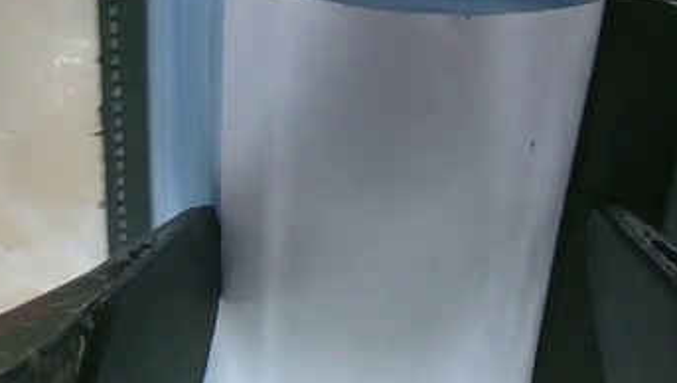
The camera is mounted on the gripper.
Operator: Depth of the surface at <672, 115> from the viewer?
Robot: Approx. 13.4 centimetres.
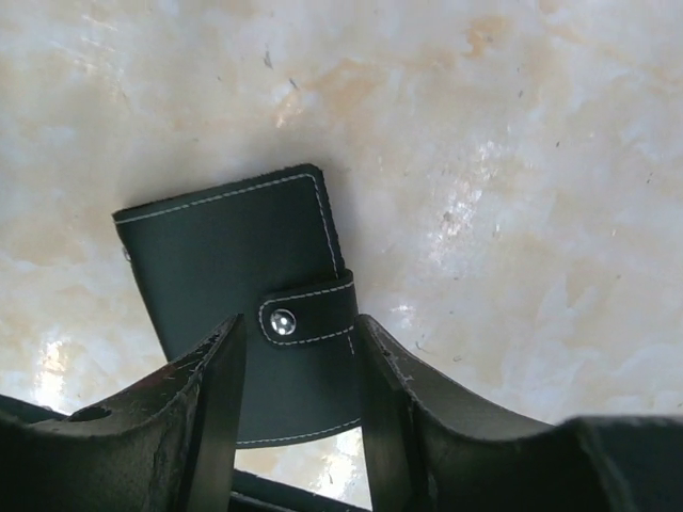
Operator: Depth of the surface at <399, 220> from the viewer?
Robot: Approx. 17.6 centimetres.
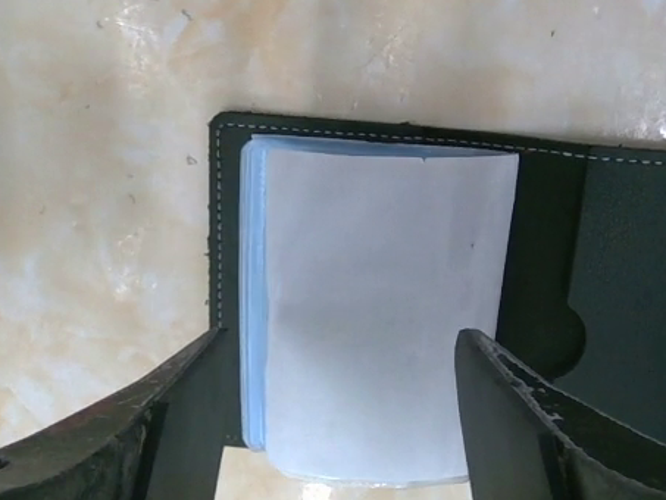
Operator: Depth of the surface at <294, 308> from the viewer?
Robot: Approx. 17.6 centimetres.
